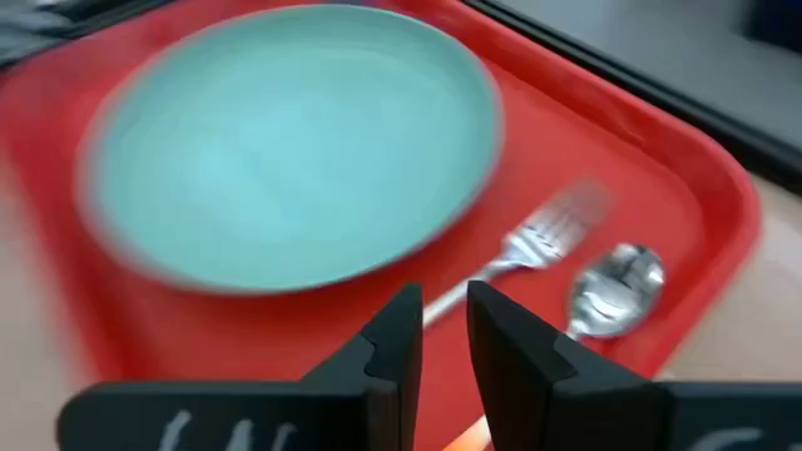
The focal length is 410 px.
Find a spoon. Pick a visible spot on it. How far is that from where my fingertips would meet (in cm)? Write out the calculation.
Where the fingertips would meet: pixel (442, 297), depth: about 10.9 cm
Spoon: pixel (617, 290), depth: about 19.3 cm
Ahead = object depth - fingertip depth = 19.3 - 10.9 = 8.4 cm
Right of the fingertips: about 9.2 cm
Down from the fingertips: about 1.1 cm
Straight-line distance = sqrt(ahead^2 + right^2 + down^2) = sqrt(8.4^2 + 9.2^2 + 1.1^2) = 12.5 cm
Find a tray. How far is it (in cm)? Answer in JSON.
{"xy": [159, 332], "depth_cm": 20.3}
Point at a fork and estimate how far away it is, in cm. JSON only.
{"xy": [553, 231], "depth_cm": 22.6}
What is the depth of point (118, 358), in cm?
19.4
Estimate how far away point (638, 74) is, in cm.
28.6
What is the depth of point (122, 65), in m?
0.324
